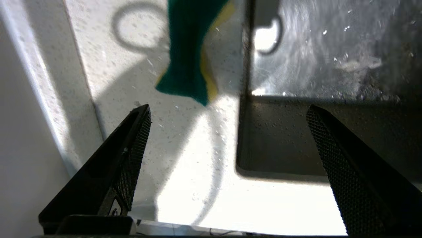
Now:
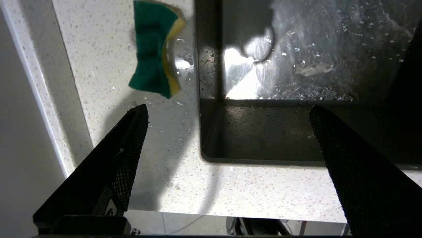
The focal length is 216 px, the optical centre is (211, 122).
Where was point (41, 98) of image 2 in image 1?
[46, 102]
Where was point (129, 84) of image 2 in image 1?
[155, 86]
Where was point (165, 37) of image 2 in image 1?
[207, 27]
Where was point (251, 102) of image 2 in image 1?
[281, 99]
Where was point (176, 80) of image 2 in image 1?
[214, 82]
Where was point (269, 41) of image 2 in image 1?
[308, 29]
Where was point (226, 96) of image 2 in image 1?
[253, 92]
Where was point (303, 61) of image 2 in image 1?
[346, 54]
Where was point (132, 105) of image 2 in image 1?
[156, 109]
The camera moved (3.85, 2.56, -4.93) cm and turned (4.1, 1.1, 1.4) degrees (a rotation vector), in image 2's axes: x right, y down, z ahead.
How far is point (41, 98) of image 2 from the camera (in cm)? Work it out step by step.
In image 1: (46, 102)
Lens distortion: small
Corrected for the turn = (46, 102) rotated by (-4.1, -1.1, -1.4) degrees = (40, 121)
Shift in y = 121 - 98 = 23 px
Pixels from centre = 121 - 122 = -1 px
Depth = (focal length × move down - pixels from centre × move ahead) / shift = (216 × 2.56 - (-1) × (-4.93)) / 23 = (552.96 - 4.93) / 23 = 548.03 / 23 = 23.8 cm
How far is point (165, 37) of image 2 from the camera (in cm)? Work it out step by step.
In image 1: (207, 27)
Lens distortion: small
Corrected for the turn = (207, 27) rotated by (-4.1, -1.1, -1.4) degrees = (201, 45)
Shift in x = 201 - 165 = 36 px
Pixels from centre = 201 - 211 = -10 px
Depth = (focal length × move right - pixels from centre × move ahead) / shift = (216 × 3.85 - (-10) × (-4.93)) / 36 = (831.6 - 49.3) / 36 = 782.3 / 36 = 21.7 cm
